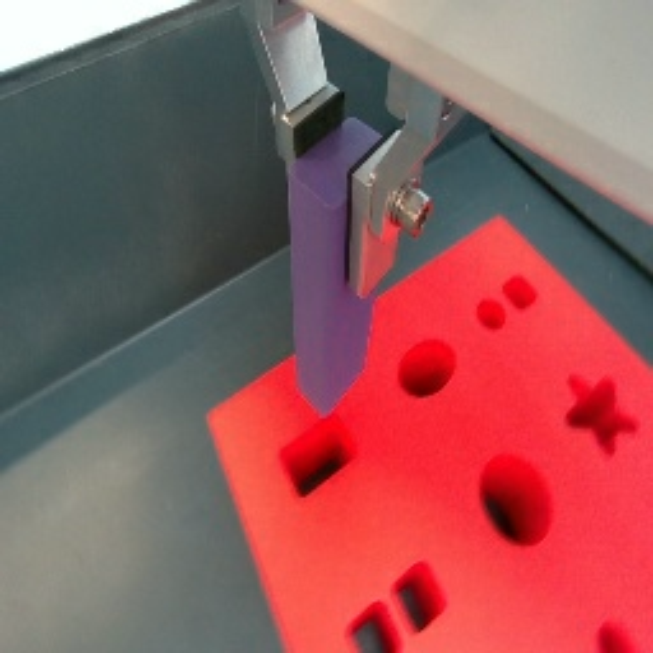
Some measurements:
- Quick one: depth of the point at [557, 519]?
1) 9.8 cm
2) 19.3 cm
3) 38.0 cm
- 2
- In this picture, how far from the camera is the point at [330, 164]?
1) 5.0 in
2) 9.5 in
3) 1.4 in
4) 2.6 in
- 1
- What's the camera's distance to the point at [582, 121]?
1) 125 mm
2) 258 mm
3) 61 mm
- 3
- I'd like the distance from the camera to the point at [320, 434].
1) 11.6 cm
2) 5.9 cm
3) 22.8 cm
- 3
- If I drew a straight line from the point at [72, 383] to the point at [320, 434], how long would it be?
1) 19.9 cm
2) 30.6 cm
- 1
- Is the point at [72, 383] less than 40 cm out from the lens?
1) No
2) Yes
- 2
